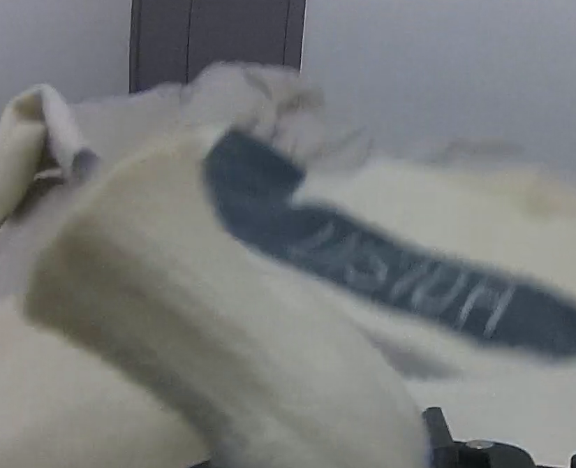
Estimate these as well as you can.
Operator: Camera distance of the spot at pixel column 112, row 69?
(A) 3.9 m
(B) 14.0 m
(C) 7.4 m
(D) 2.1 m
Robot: D
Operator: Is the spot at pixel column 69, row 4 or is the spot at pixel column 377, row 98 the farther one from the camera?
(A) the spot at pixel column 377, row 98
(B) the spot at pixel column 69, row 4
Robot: B
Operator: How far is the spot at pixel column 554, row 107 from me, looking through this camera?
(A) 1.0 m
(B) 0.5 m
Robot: A
